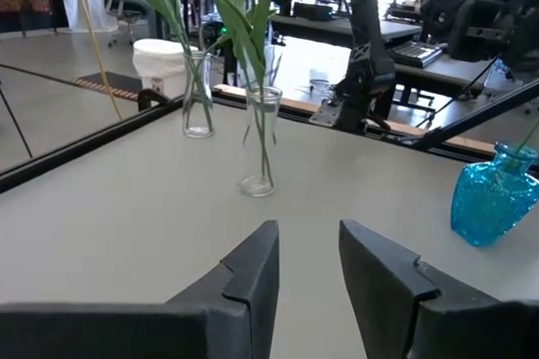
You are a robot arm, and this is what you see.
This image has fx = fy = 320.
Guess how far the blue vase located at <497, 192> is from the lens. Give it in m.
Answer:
0.367 metres
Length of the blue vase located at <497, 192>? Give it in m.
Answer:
0.130 metres
